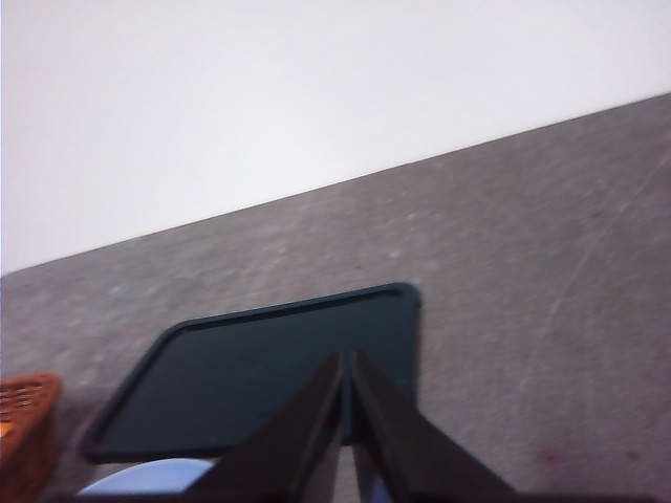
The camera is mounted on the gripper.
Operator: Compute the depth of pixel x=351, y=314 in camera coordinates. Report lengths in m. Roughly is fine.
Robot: Around 0.40 m.
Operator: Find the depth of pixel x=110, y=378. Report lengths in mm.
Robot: Around 447 mm.
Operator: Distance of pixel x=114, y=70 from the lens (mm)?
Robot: Around 702 mm.
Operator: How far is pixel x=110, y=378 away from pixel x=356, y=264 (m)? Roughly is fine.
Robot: Around 0.26 m.
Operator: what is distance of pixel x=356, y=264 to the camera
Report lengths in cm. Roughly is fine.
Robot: Around 49 cm.
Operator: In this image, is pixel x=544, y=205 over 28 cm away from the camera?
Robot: Yep.
